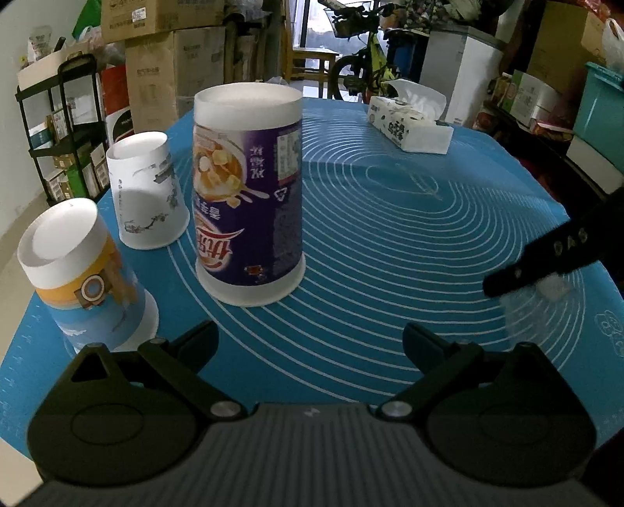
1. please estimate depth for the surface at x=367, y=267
219mm.
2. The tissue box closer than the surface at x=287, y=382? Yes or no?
No.
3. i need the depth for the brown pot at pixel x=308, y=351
I don't see a brown pot.
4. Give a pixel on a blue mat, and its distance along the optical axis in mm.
x=410, y=218, 273mm
